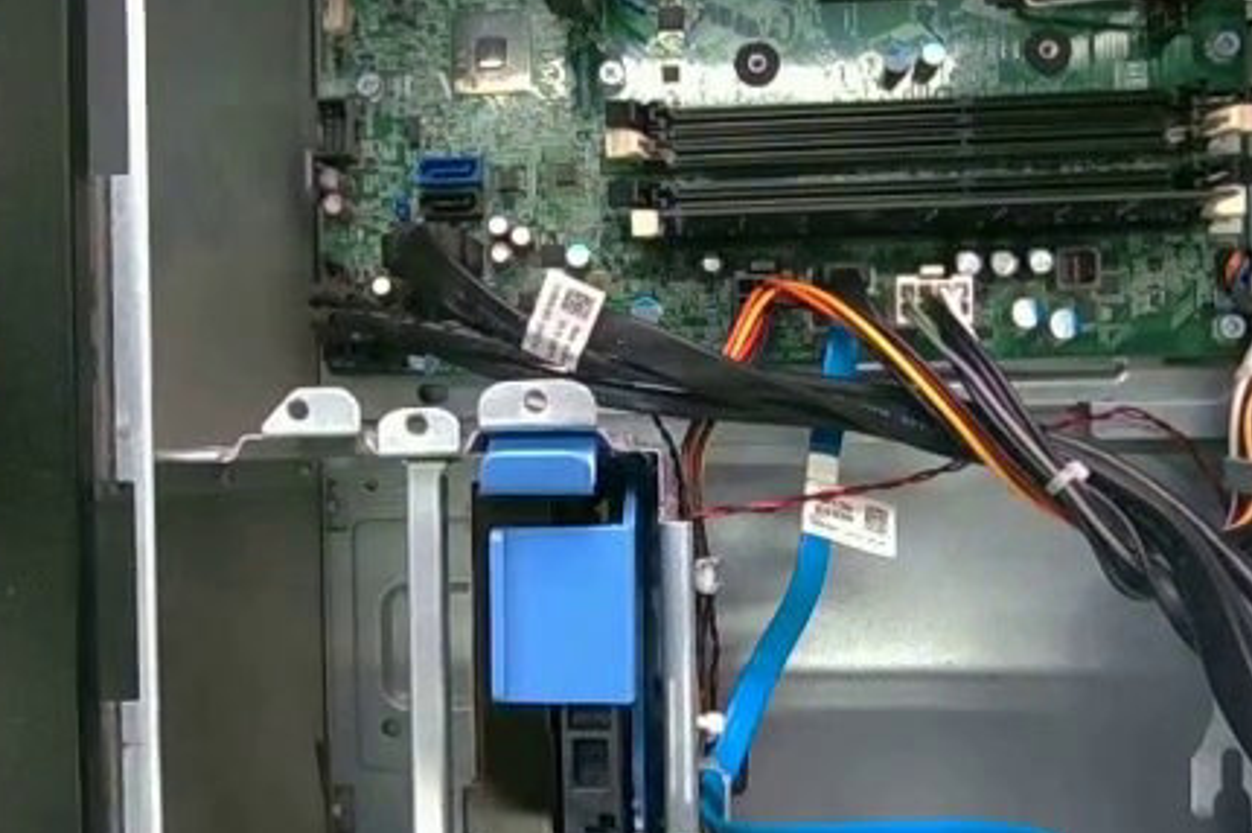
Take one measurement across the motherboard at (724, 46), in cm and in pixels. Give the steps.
Real span ≈ 24.5 cm
Edge pixels: (318, 46), (1250, 46)
Span in the image = 1250 − 318 = 932 px
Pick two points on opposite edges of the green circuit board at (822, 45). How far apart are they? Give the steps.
Real span ≈ 24.5 cm
Edge pixels: (321, 45), (1250, 45)
Span in the image = 1250 − 321 = 929 px
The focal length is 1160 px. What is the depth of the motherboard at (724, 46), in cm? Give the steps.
Distance from the camera = focal length × real span ÷ span in the image = 1160 × 24.5 ÷ 932 = 30.5 cm
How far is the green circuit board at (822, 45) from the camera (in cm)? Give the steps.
Distance from the camera = focal length × real span ÷ span in the image = 1160 × 24.5 ÷ 929 = 30.6 cm
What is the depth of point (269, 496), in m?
0.280
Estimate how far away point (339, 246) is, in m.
0.315
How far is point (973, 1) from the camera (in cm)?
30.1
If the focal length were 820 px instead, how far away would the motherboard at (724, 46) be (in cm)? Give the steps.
Distance from the camera = focal length × real span ÷ span in the image = 820 × 24.5 ÷ 932 = 21.6 cm
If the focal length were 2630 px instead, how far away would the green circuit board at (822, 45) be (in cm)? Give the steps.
Distance from the camera = focal length × real span ÷ span in the image = 2630 × 24.5 ÷ 929 = 69.4 cm
